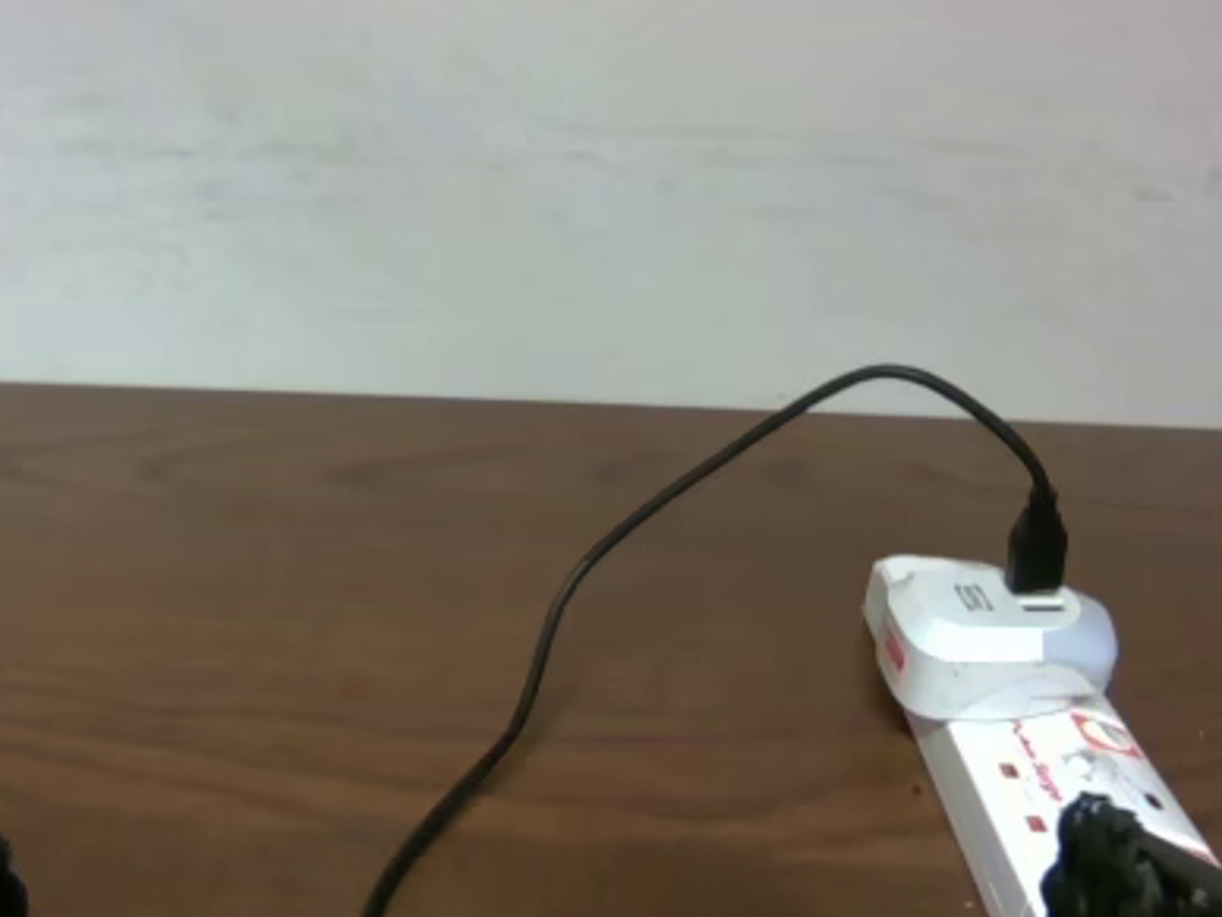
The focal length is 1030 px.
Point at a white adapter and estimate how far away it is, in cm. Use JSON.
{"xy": [990, 657], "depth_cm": 32.3}
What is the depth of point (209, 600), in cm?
43.8
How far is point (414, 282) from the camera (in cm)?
59.1
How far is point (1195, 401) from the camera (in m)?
0.60
